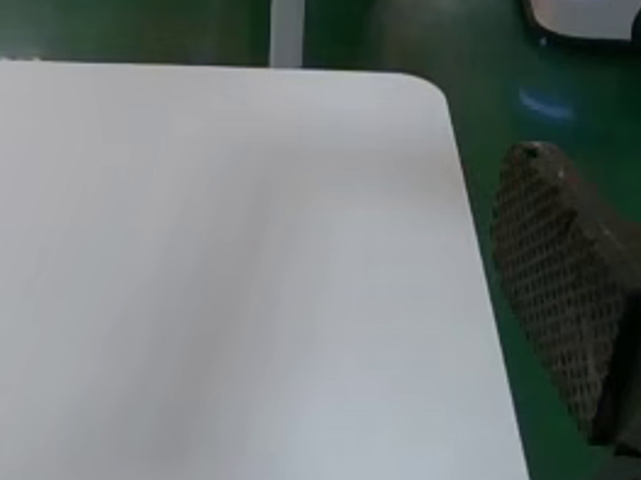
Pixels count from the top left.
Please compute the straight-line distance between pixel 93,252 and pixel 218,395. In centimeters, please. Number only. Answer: 15.9
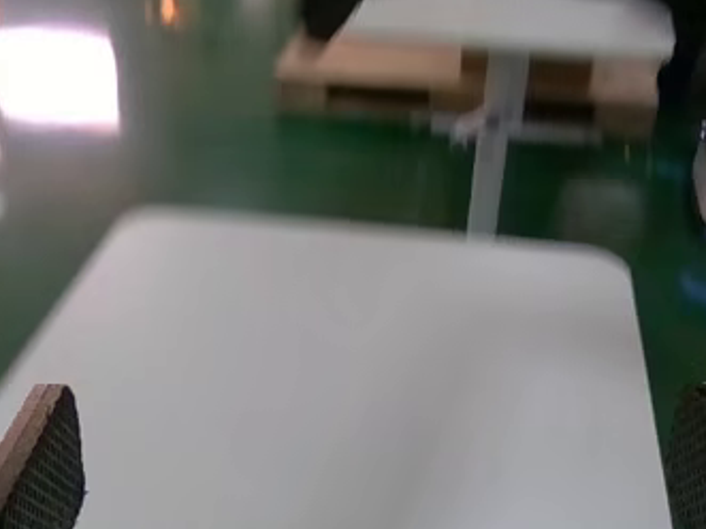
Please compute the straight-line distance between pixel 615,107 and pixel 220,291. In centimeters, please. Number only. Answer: 204.2
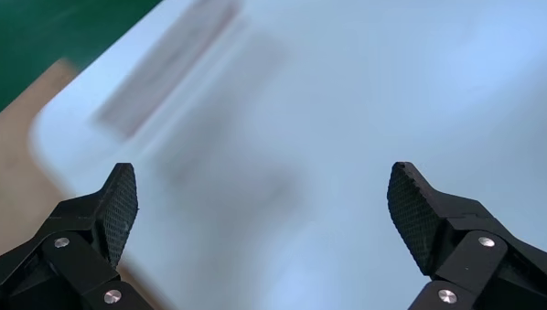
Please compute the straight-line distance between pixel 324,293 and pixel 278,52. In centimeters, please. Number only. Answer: 26.9
